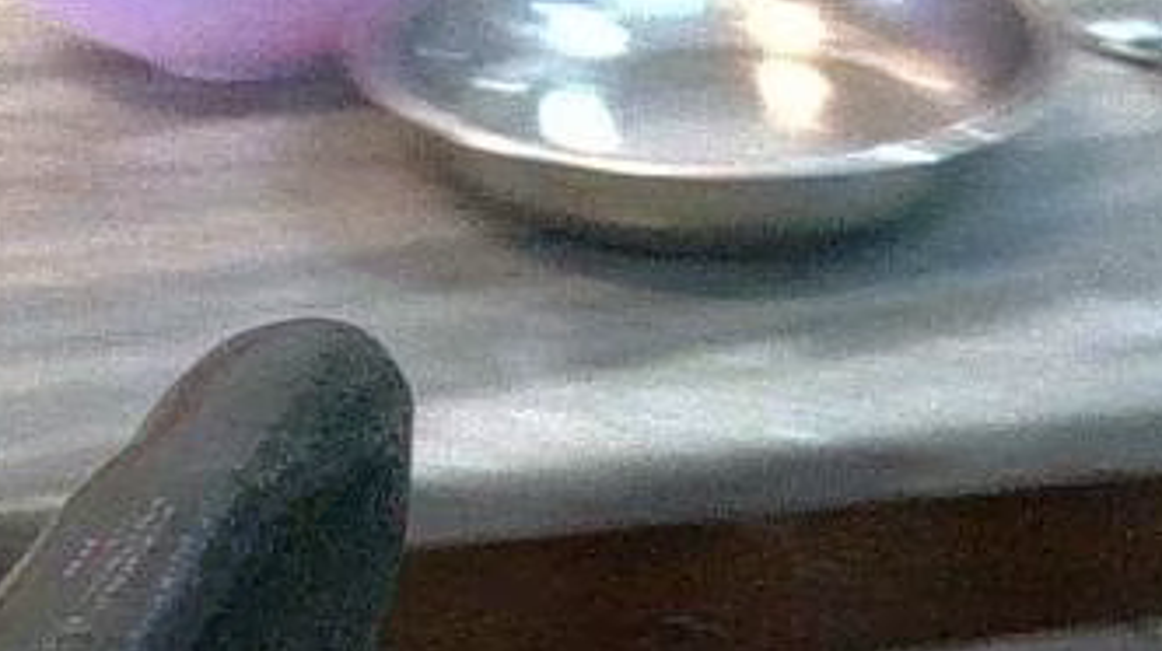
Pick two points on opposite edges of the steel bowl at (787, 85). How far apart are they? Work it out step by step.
True size ≈ 15.2 cm
Edges: (362, 85), (1051, 85)
Size in the image = 1051 - 362 = 689 px
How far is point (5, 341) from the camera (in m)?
0.276
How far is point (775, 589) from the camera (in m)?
0.268
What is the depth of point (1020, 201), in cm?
32.6
